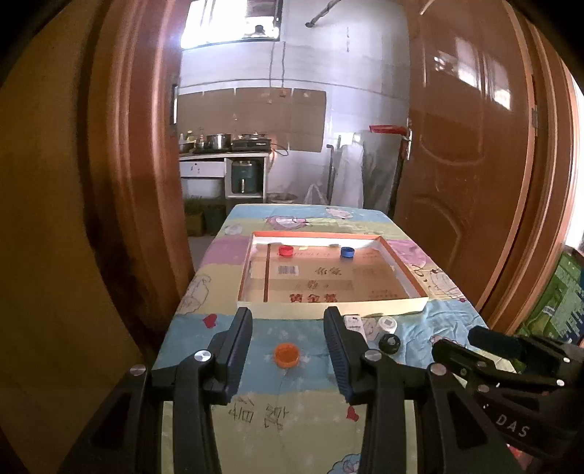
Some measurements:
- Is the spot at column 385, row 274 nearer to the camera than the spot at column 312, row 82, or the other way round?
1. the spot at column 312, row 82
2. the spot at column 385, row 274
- 2
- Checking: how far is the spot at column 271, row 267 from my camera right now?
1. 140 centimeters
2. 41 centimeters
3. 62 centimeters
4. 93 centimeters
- 2
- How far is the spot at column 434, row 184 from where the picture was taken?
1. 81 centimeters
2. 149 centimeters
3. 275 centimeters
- 1
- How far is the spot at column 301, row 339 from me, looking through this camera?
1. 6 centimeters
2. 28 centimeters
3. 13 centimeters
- 2
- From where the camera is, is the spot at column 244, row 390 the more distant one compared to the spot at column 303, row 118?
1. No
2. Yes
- 1
